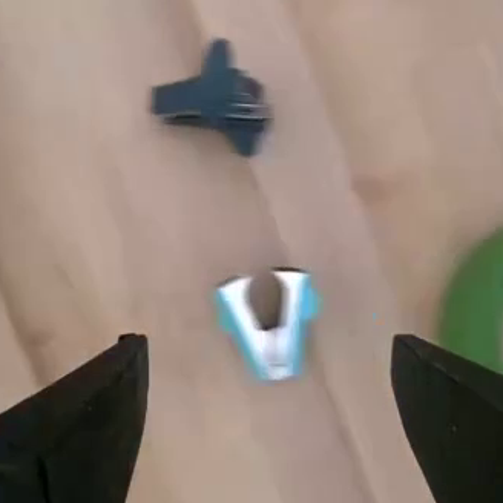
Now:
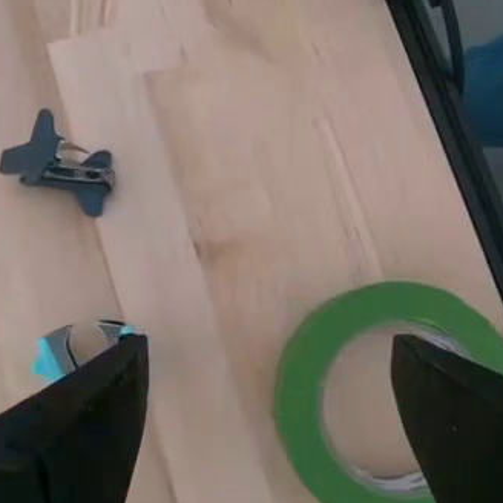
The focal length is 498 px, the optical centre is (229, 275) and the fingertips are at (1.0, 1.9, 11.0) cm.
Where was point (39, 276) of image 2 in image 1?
[197, 224]
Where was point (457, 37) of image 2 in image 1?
out of view
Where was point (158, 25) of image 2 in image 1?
out of view
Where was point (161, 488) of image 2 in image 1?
[332, 431]
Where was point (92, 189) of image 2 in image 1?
[245, 126]
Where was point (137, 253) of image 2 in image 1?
[297, 194]
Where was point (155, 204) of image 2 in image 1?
[311, 140]
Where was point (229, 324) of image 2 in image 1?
[394, 265]
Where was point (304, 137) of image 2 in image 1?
[462, 57]
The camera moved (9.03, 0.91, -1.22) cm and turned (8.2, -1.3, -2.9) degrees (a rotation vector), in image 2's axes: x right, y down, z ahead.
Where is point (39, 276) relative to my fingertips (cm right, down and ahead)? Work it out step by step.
Match in image 1: (197, 224)
Lens distortion: small
Corrected for the turn = (197, 224) rotated by (-8.2, 1.3, 2.9) degrees = (209, 294)
Disparity in x = 209 - 39 = 170 px
Pixels from centre = 209 - 229 = -20 px
Depth = (focal length × move right - pixels from centre × move ahead) / disparity = (498 × 9.03 - (-20) × (-1.22)) / 170 = (4496.94 - 24.4) / 170 = 4472.54 / 170 = 26.3 cm
Right of the camera = (x - centre x) × depth / focal length = (39 - 229) × 26.3 / 498 = -10.0 cm
Down from the camera = (y - centre y) × depth / focal length = (276 - 275) × 26.3 / 498 = 0.1 cm
From the fingertips = (right, down, depth) - fingertips = (-10.0, 0.1, 26.3) - (1.0, 1.9, 11.0) = (-11.0, -1.8, 15.3) cm
Would closing now pinch that exact spot? no
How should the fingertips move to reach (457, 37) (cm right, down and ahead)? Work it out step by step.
Match in image 1: out of view, so can't triangulate
Depth ≈ 27.3 cm
Right of the camera ≈ 12.6 cm
Down from the camera ≈ -13.2 cm
From the fingertips = (right, down, depth) - fingertips = (12.6, -13.2, 27.3) - (1.0, 1.9, 11.0) = (11.6, -15.1, 16.3) cm
Would closing now pinch that exact spot? no
